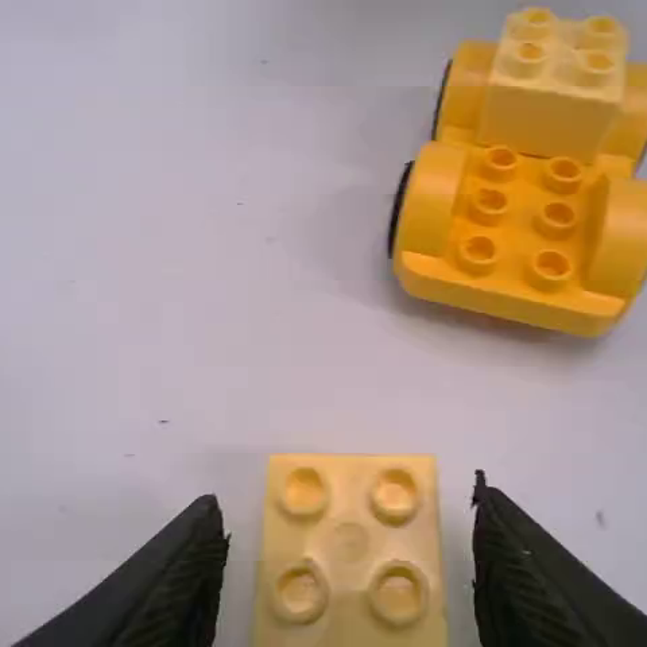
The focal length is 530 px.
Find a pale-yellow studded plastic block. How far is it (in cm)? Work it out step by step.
Pixel: (351, 565)
Edge pixels: (262, 550), (440, 550)
Span in pixels = 440 - 262 = 178 px
True span ≈ 2.9 cm
Distance from the camera = focal length * true span / span in pixels = 530 * 2.9 / 178 = 8.6 cm
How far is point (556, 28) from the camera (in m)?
0.14
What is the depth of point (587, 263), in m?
0.12
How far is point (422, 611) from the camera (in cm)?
8.0
